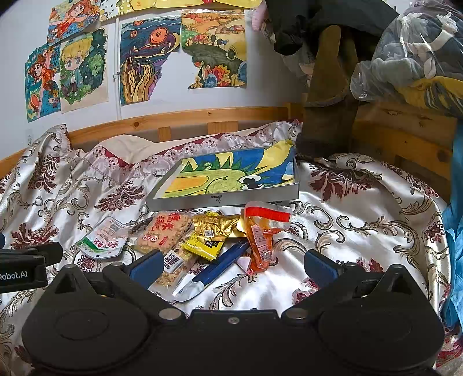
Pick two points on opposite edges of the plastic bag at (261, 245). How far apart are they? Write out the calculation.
Actual size ≈ 10.3 cm
Endpoints: (257, 272), (269, 203)
Apparent size = sqrt((269 - 257)^2 + (272 - 203)^2) = 70 px
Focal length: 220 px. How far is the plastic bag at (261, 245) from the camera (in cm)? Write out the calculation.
Distance = focal length * actual size / apparent size = 220 * 10.3 / 70 = 32.4 cm
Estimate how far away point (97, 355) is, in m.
0.033
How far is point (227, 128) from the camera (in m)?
0.807
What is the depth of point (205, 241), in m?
0.325
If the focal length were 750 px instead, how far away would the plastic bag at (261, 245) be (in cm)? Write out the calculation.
Distance = focal length * actual size / apparent size = 750 * 10.3 / 70 = 110.4 cm
